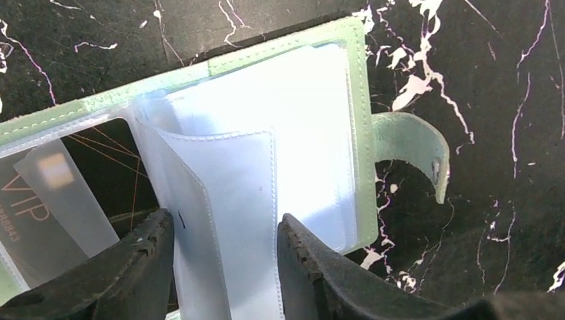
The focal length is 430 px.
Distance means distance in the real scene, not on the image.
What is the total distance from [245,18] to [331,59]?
34 millimetres

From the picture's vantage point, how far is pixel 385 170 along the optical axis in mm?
198

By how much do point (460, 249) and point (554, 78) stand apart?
0.307 ft

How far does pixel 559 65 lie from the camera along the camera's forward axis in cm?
21.1

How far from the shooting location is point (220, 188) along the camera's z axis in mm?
153

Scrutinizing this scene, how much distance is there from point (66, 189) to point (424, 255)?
175 millimetres

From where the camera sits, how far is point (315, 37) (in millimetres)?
155

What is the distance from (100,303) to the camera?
67mm

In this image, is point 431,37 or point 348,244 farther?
point 348,244

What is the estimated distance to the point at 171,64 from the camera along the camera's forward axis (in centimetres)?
14.4

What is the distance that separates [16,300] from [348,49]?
13.1cm

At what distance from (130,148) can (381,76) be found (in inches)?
3.97

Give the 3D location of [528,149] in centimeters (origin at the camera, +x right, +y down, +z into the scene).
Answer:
(12.0, -0.5, 22.7)

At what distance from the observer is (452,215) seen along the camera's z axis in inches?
8.89

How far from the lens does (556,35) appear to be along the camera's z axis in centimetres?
20.3

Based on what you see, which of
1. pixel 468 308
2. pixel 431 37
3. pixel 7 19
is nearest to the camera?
pixel 468 308

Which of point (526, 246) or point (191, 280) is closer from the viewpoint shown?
point (191, 280)

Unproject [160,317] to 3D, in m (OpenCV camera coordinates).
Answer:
(-0.034, 0.044, 0.118)

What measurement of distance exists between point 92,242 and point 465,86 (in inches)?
6.55

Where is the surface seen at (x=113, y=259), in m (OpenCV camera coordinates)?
(-0.038, 0.022, 0.093)

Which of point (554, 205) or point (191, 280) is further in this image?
point (554, 205)

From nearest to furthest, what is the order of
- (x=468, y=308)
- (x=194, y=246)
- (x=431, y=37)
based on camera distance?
1. (x=468, y=308)
2. (x=194, y=246)
3. (x=431, y=37)

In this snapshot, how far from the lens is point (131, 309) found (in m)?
0.08
